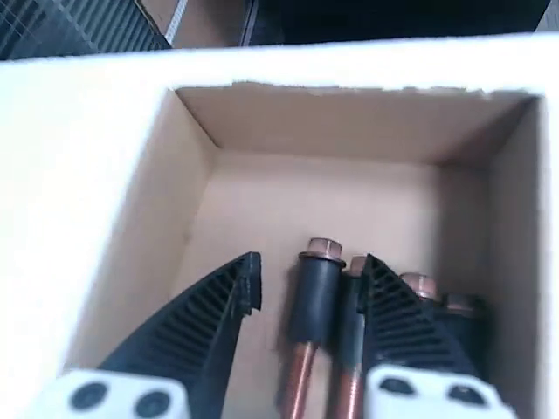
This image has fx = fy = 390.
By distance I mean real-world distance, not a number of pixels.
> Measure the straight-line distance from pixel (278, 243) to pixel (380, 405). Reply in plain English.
Approximately 12 cm.
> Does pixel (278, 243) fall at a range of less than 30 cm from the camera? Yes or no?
yes
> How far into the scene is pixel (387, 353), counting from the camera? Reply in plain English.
About 9 cm.
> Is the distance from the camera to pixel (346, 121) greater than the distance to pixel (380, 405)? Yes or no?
yes
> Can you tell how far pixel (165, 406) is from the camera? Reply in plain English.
Pixel (165, 406) sits about 7 cm away.
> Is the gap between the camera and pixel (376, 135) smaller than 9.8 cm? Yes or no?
no
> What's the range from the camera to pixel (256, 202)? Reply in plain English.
Approximately 20 cm.
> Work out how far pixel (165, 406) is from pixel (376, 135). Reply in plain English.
Straight line: 15 cm.
